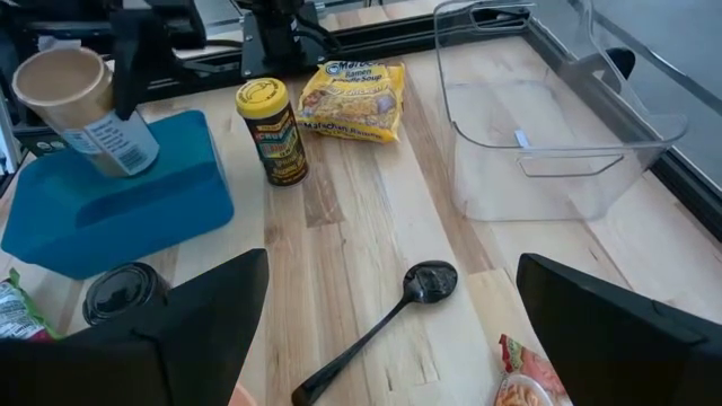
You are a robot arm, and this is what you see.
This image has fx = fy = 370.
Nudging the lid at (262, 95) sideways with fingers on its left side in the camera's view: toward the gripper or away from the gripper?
toward the gripper
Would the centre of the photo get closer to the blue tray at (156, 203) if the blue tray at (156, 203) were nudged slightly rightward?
yes
